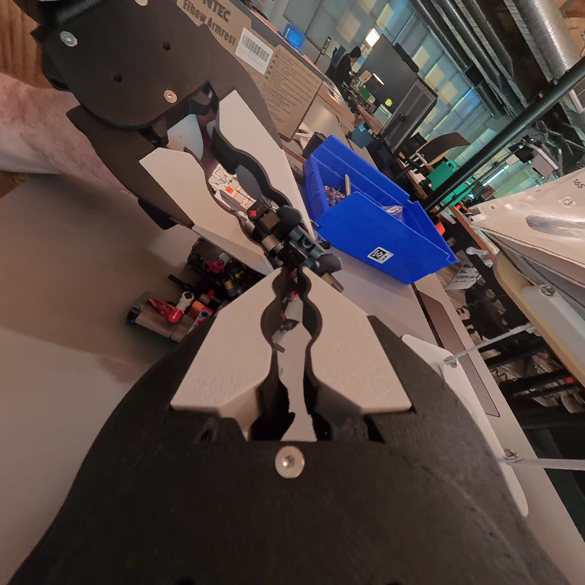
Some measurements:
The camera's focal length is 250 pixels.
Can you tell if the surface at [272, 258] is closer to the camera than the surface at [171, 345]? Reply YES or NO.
YES
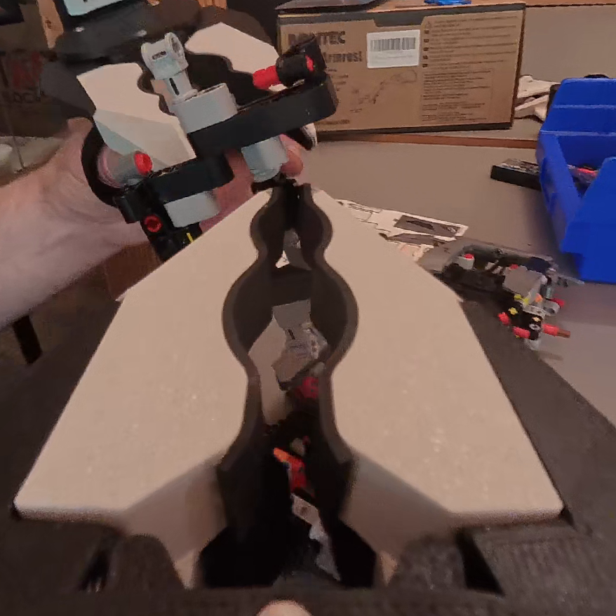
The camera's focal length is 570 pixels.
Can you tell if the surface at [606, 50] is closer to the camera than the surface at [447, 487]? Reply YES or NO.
NO
